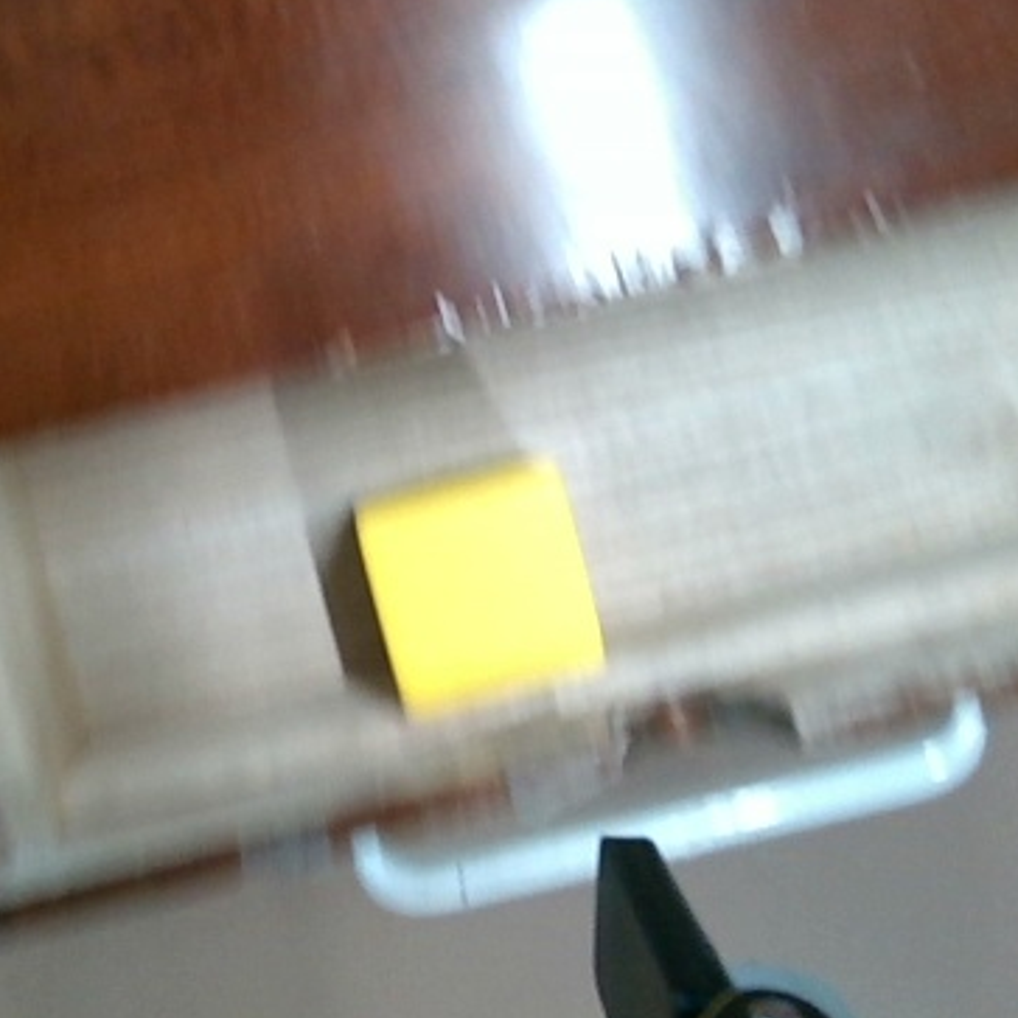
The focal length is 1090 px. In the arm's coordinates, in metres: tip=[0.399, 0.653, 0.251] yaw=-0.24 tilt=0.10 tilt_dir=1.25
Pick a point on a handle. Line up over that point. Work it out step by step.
Handle: at (761, 792)
Where the gripper would land: (312, 678)
Offset right in the picture ≈ 0.116 m
Offset up in the picture ≈ -0.026 m
Picture right, in the arm's axes = (cos(yaw), sin(yaw)) = (cos(-0.24), sin(-0.24)) = (0.971, -0.238)
Picture up, in the arm's axes = (-sin(yaw), cos(yaw)) = (0.238, 0.971)
Move = offset right · picture right + offset up · picture up = 0.116 · (0.971, -0.238) + (-0.026) · (0.238, 0.971) = (0.106, -0.053) m
Target = tip + move = (0.399, 0.653) + (0.106, -0.053) = (0.505, 0.600) m
Length of the move = √(0.106² + (-0.053)²) = 0.119 m
Lined up before the move (within 0.02 m)? 0.119 ≥ 0.02, so no
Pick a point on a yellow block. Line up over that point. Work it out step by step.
Yellow block: at (475, 559)
Where the gripper would land: (312, 678)
Offset right in the picture ≈ 0.039 m
Offset up in the picture ≈ 0.037 m
Picture right, in the arm's axes = (cos(yaw), sin(yaw)) = (cos(-0.24), sin(-0.24)) = (0.971, -0.238)
Picture up, in the arm's axes = (-sin(yaw), cos(yaw)) = (0.238, 0.971)
Move = offset right · picture right + offset up · picture up = 0.039 · (0.971, -0.238) + 0.037 · (0.238, 0.971) = (0.047, 0.027) m
Target = tip + move = (0.399, 0.653) + (0.047, 0.027) = (0.446, 0.680) m
Length of the move = √(0.047² + 0.027²) = 0.054 m
Lined up before the move (within 0.02 m)? 0.054 ≥ 0.02, so no
